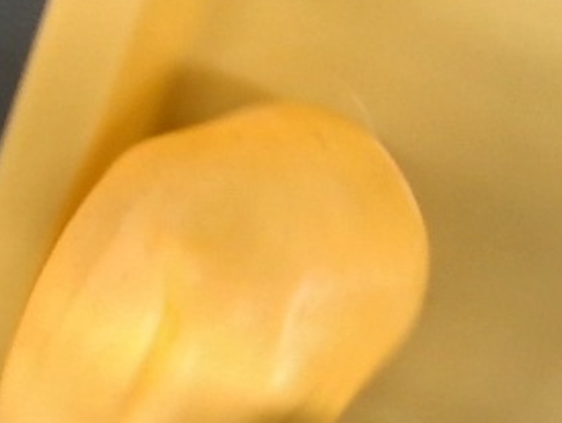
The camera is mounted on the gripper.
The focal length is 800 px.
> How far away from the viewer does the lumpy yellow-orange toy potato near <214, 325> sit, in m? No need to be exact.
roughly 0.12 metres
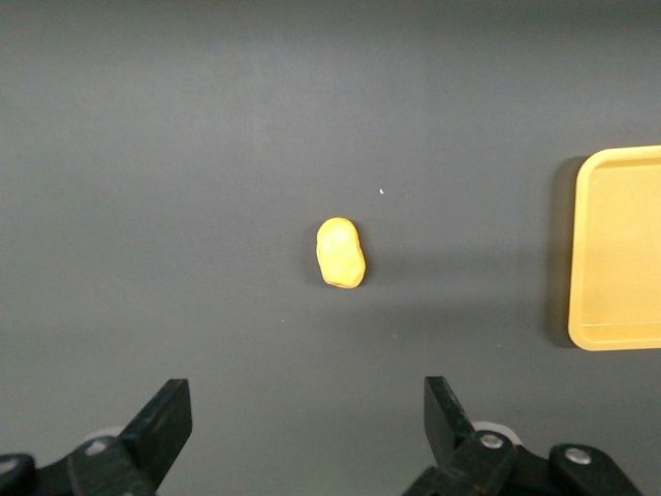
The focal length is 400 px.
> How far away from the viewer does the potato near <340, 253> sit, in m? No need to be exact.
roughly 0.51 metres
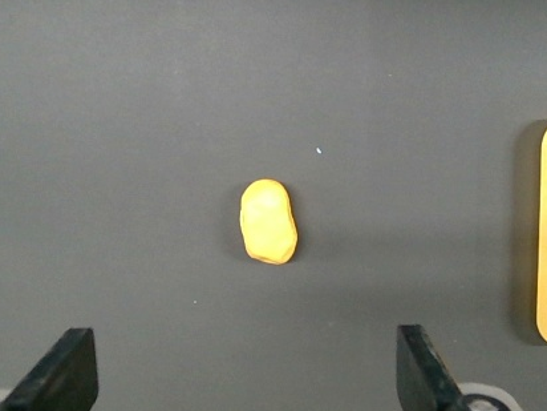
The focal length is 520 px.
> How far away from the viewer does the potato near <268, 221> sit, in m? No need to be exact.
roughly 0.56 metres
